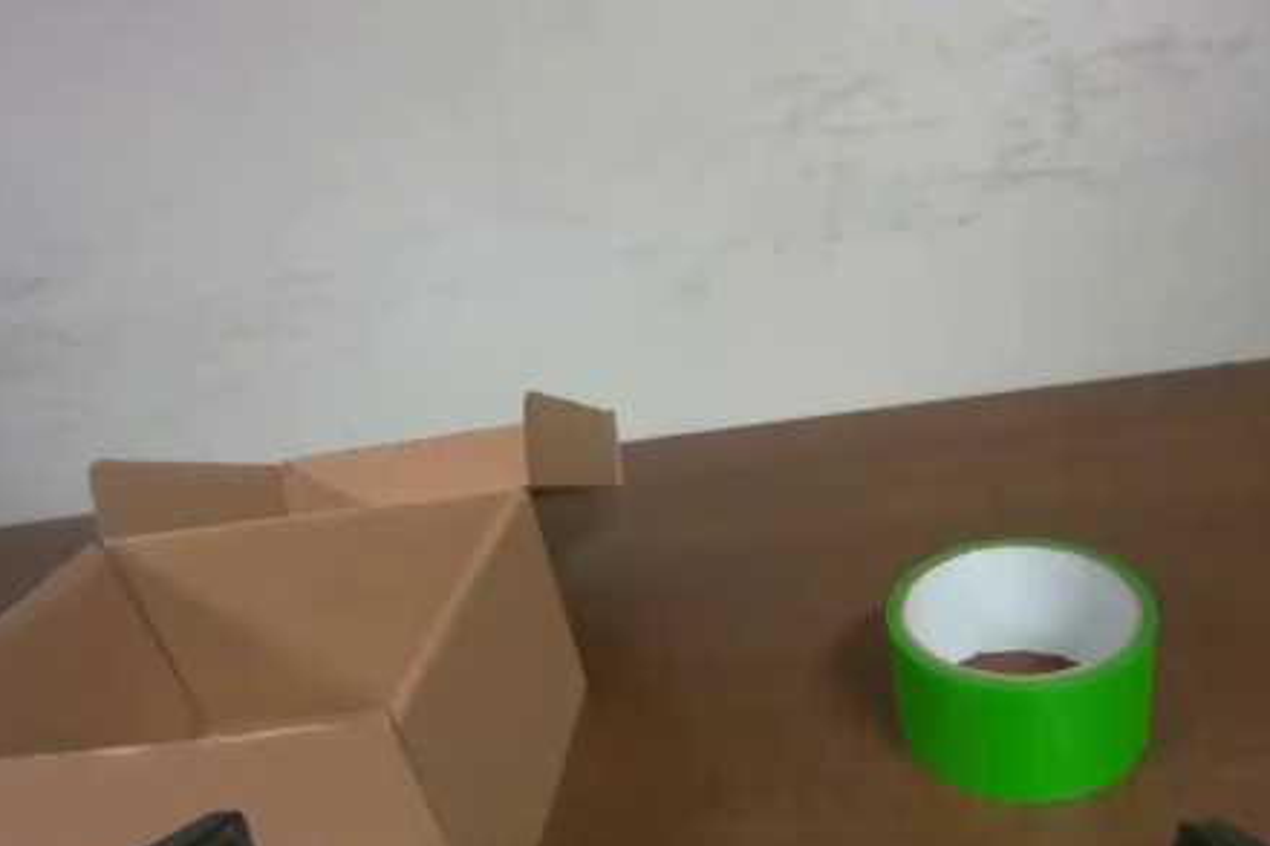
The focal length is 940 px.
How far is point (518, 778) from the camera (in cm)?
32.5
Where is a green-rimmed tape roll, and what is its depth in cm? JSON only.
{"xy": [1031, 737], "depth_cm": 29.8}
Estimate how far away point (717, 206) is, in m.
0.56
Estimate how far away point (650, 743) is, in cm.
37.2
